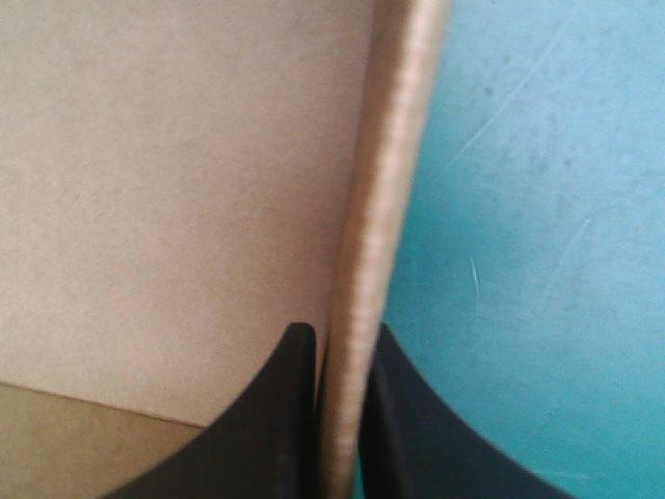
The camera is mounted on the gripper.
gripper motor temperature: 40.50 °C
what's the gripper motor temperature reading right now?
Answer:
the gripper motor is at 40.50 °c.
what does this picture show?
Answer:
a close-up of a brown cardboard object, with dark gripper fingers at its edge and a scratched blue-green surface on the right.
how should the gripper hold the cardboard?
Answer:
grip it gently but firmly by the edge so it doesn't bend or get crushed.
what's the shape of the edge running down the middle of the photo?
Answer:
long and mostly straight
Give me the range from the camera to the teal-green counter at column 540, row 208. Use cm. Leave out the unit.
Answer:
15.2
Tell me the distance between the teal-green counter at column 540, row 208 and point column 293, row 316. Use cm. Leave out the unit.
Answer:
8.3
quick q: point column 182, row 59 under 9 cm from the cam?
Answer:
No
